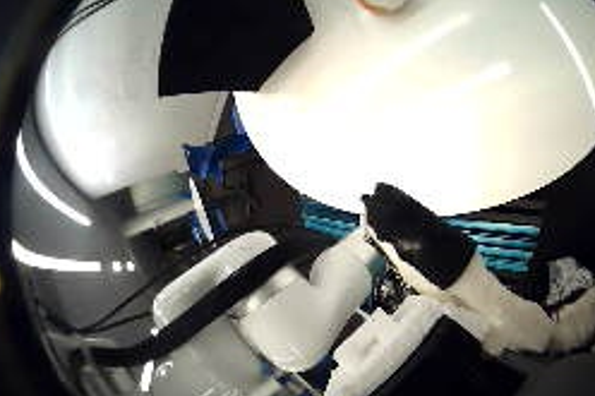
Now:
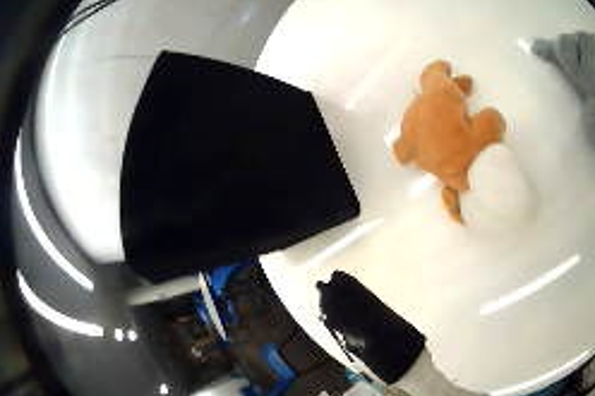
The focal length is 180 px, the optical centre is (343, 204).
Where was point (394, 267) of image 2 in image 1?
[332, 60]
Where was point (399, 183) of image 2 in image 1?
[337, 6]
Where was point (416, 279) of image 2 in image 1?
[346, 63]
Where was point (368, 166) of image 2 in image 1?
[322, 3]
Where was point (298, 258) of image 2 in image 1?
[269, 89]
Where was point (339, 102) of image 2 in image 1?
out of view
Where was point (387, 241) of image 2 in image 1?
[329, 43]
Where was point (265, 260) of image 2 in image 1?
[244, 111]
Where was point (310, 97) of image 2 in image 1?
out of view
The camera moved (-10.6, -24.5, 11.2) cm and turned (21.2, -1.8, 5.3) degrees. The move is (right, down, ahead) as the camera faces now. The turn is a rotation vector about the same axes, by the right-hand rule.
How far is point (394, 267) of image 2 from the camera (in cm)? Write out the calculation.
In image 1: (332, 60)
Lens distortion: too large to triangulate
Estimated depth ≈ 25.5 cm
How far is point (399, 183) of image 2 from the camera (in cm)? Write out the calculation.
In image 1: (337, 6)
Lens distortion: too large to triangulate
Estimated depth ≈ 24.1 cm
